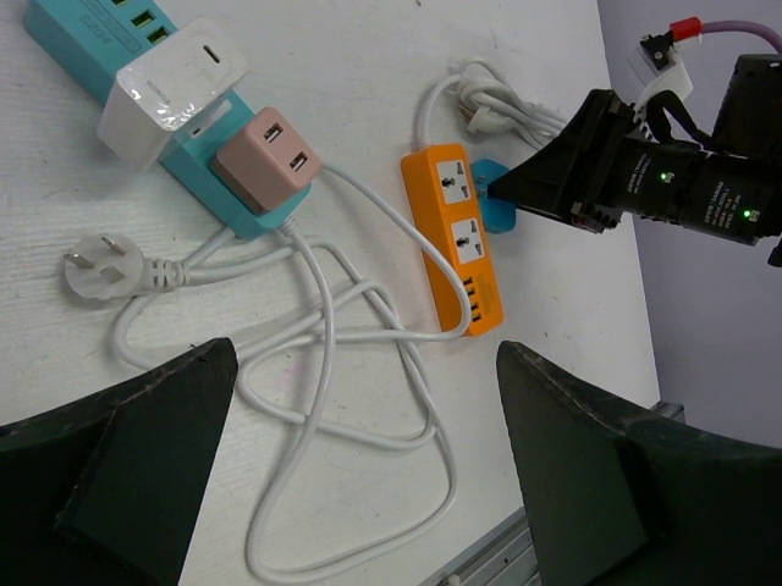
Moving the center of a region of interest from the teal power strip over to the pinkish-brown USB adapter, is the horizontal move to the right or left?
right
Along the image's horizontal, which way should someone push the teal power strip to move it toward the pinkish-brown USB adapter, left or right?
right
Would the white charger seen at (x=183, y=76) be on the left or right hand side of a person facing the camera head-on?
right
With the gripper at the image centre, which of its sides is less likely to bump the white charger, right or left?
right
